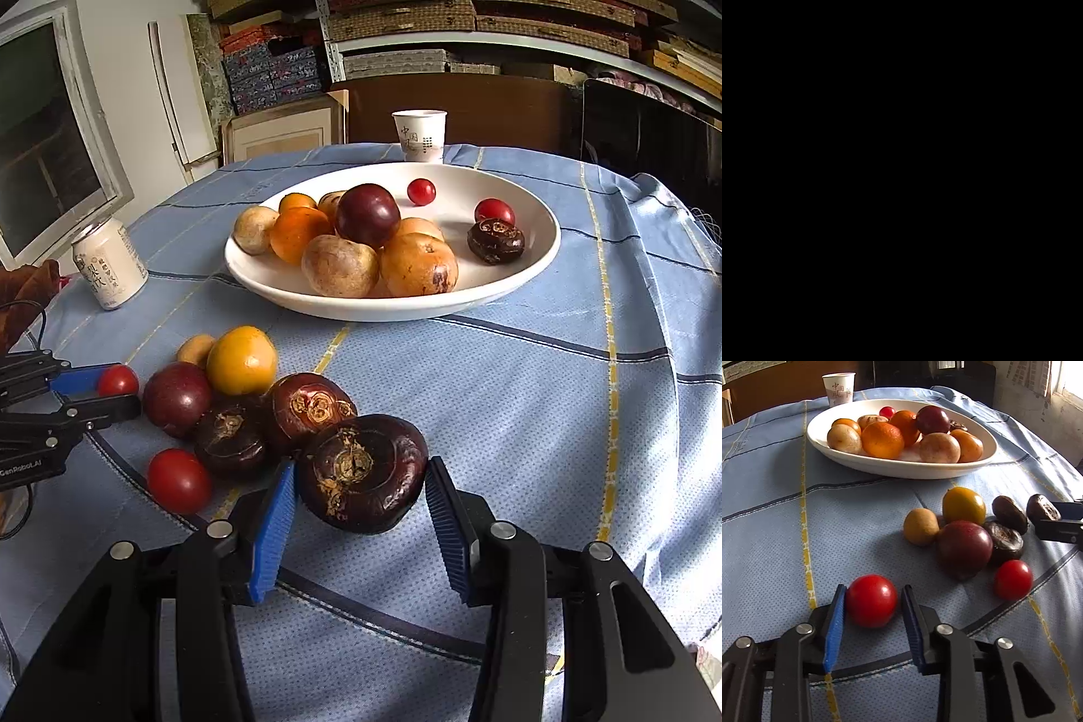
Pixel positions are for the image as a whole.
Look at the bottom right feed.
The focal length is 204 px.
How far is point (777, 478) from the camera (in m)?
0.21
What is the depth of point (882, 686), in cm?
9.4
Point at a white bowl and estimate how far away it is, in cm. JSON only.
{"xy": [877, 467], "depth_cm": 17.0}
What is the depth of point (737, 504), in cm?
18.9
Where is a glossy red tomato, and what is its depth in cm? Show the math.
Position in the image: (872, 600)
Edge pixels: (845, 601), (898, 601)
Size in pixels = 898 - 845 = 53 px
Real size ≈ 2.9 cm
Depth = focal length · real size / size in pixels = 204 · 2.9 / 53 = 11.2 cm
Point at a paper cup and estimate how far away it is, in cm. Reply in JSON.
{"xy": [839, 388], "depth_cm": 33.8}
